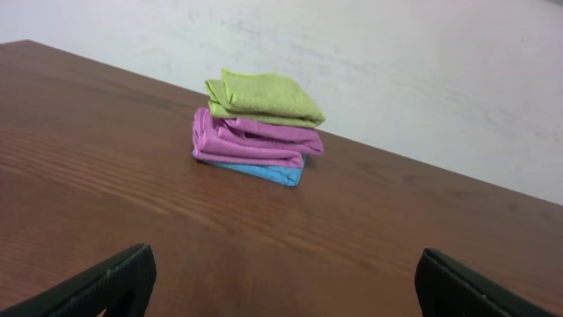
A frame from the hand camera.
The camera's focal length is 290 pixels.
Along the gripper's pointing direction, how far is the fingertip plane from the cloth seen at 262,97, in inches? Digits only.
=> 12.4
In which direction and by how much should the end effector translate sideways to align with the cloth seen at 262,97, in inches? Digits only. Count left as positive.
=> 1.2
